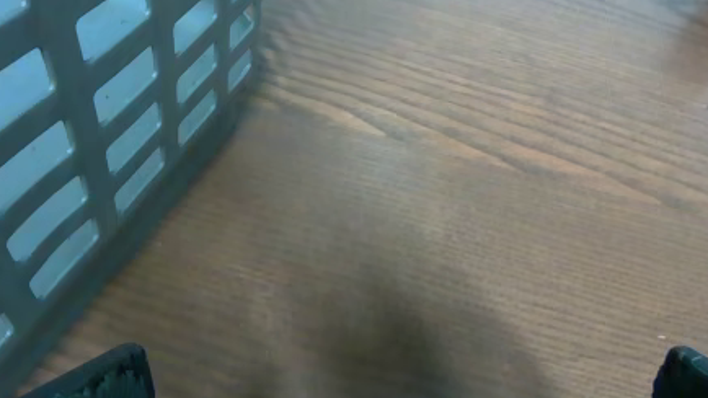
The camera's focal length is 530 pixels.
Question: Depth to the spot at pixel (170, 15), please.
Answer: approx. 0.165 meters

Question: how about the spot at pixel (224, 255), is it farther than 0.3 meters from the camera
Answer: no

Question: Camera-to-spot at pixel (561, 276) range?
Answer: approx. 0.247 meters

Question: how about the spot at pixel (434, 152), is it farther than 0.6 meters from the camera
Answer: no

